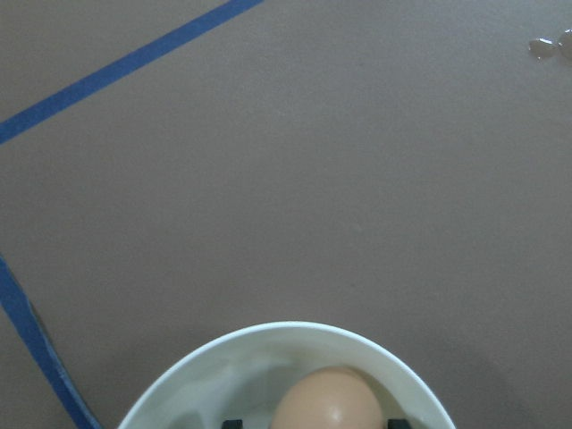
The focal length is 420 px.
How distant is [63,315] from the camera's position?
0.577 feet

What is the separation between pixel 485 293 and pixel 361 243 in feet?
0.21

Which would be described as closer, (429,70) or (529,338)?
(529,338)

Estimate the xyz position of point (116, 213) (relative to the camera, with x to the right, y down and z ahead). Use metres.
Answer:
(-0.078, -0.002, 0.191)

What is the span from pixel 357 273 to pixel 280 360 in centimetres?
5.8

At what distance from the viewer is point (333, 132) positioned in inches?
8.49

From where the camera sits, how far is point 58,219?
0.19 meters

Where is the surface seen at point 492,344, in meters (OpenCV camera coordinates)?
(0.097, 0.060, 0.194)

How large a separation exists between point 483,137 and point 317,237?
11.0 centimetres

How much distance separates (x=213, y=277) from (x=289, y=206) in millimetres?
49

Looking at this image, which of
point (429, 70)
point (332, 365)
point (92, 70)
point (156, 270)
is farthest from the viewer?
point (429, 70)

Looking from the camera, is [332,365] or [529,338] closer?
[332,365]

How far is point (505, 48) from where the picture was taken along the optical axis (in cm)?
24.5

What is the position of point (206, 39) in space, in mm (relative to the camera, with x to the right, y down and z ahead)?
(-43, -95, 222)

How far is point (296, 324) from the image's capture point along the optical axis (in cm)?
15.0

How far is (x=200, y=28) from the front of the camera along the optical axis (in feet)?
0.73

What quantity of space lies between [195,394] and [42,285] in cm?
8.4

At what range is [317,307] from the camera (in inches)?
7.48

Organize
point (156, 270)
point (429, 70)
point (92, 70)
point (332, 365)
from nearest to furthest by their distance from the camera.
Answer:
point (332, 365)
point (156, 270)
point (92, 70)
point (429, 70)

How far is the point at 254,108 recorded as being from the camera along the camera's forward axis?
0.702ft

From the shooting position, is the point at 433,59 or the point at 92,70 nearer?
the point at 92,70

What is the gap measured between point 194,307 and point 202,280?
13 mm

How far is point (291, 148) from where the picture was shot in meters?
0.21
